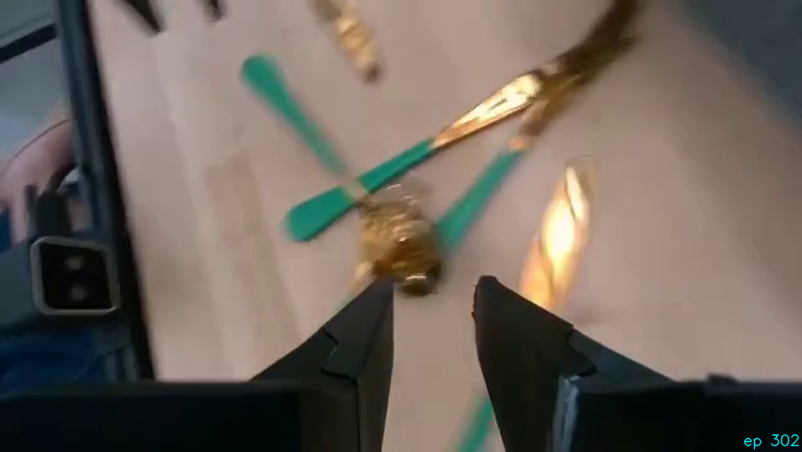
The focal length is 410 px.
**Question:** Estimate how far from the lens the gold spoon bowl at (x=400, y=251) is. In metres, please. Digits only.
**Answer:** 0.231

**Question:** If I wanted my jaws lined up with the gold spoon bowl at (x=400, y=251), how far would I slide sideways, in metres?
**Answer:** left by 0.010

